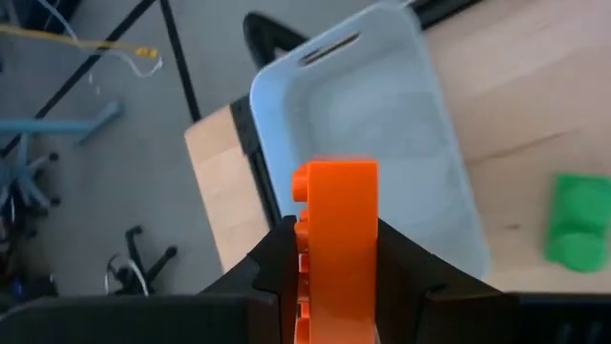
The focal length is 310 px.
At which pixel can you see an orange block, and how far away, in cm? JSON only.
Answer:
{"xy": [334, 229], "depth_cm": 8.3}

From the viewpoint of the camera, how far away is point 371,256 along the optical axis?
0.083 m

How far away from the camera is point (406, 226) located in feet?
0.923

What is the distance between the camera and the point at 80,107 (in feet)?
7.165

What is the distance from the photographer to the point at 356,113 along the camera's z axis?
293 mm

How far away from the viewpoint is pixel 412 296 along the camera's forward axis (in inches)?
2.52

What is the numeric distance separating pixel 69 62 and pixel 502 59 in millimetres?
2737

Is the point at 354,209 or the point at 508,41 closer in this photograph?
the point at 354,209

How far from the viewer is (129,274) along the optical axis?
2.003 m

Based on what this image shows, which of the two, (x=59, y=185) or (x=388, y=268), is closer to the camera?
(x=388, y=268)

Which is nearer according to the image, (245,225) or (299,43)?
(299,43)

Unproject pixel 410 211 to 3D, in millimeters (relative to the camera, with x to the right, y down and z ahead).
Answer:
(92, 33, 278)

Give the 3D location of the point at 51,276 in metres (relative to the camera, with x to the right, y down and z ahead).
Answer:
(-2.375, 0.938, 2.824)

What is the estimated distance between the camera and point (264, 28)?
11.84 inches

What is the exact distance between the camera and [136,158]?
1.904 meters

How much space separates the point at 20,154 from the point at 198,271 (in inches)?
78.90

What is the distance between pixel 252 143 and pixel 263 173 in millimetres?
35

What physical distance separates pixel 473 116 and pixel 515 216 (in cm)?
8.4
